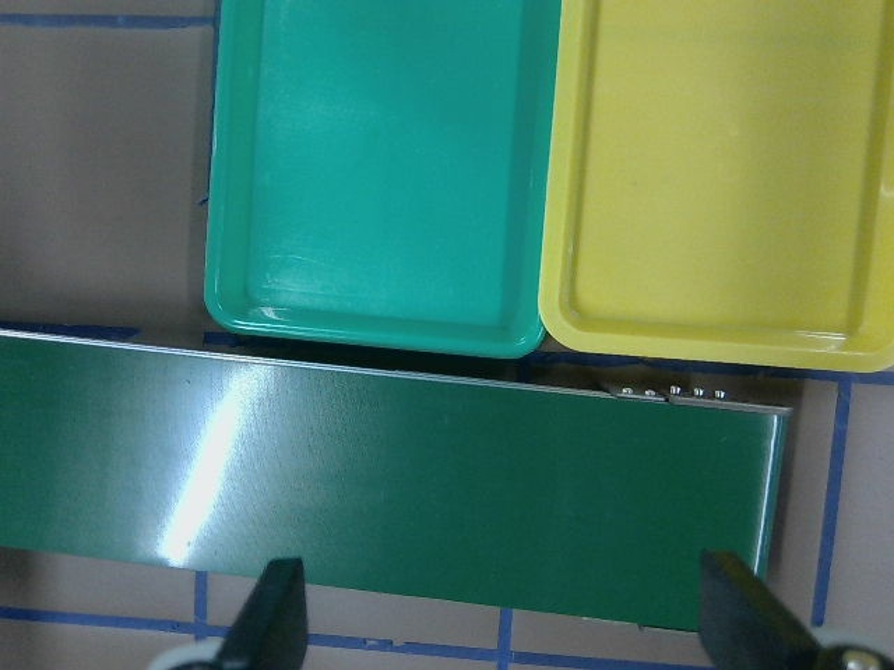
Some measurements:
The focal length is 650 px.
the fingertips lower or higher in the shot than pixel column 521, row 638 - Higher
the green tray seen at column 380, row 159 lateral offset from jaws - Left by 6 centimetres
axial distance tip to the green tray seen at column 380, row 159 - 34 centimetres
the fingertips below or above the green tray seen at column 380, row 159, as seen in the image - Below
